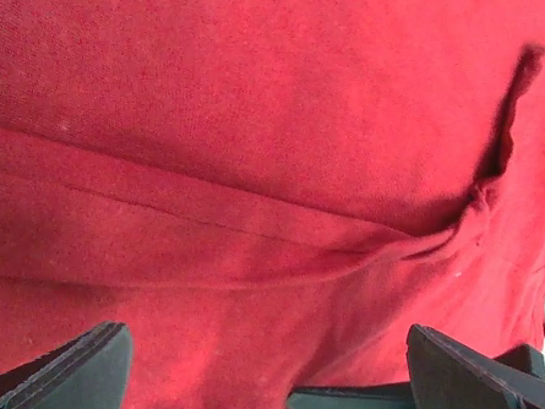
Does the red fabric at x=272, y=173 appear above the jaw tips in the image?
yep
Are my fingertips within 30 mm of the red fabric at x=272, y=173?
nope
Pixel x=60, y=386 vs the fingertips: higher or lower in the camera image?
lower
